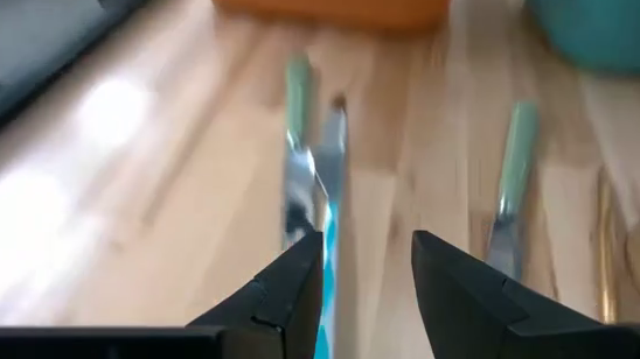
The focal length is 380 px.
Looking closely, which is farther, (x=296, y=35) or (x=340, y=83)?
(x=296, y=35)

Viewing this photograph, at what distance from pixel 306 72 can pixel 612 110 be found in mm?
234

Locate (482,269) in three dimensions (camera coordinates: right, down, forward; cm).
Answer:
(3.4, 1.9, 7.7)

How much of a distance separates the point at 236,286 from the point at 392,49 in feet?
0.804

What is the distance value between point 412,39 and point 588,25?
0.449 ft

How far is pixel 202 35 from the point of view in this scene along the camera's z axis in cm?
36.0

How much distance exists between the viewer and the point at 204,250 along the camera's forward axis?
8.28 inches

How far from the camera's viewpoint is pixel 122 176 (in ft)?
0.816

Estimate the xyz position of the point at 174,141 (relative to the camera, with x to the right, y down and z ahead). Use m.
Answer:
(-0.101, -0.026, 0.268)

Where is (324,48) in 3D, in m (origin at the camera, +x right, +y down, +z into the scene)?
(0.004, -0.118, 0.340)

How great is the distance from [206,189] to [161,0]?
0.921 ft

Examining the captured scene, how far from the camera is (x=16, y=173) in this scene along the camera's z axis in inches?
9.98

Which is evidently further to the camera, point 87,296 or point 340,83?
point 340,83

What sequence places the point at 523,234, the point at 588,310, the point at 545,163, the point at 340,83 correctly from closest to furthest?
the point at 588,310
the point at 523,234
the point at 545,163
the point at 340,83

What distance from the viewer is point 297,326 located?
6.7 centimetres

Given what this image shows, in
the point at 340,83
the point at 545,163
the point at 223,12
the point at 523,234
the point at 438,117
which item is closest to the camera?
the point at 523,234

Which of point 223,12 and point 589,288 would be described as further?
point 223,12

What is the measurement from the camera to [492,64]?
31.4cm

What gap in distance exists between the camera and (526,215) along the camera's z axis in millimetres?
214

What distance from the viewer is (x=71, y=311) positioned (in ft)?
0.624

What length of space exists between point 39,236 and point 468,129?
10.91 inches

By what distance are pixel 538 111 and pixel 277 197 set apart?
7.95 inches

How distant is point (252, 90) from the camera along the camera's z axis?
30.2 centimetres
